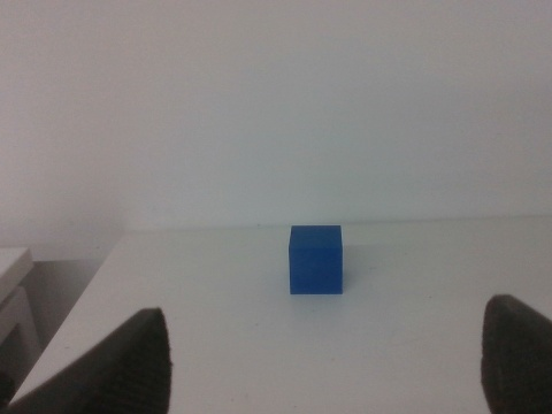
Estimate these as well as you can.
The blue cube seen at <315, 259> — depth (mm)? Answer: About 485mm.
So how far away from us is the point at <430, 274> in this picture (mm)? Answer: About 527mm.
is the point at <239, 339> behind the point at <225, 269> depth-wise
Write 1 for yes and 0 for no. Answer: 0
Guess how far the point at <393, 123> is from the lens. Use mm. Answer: About 592mm.
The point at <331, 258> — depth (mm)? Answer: About 483mm.
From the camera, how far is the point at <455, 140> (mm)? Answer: About 597mm.
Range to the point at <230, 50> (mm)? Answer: About 570mm.
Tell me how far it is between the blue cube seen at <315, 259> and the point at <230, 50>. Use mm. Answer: About 250mm.
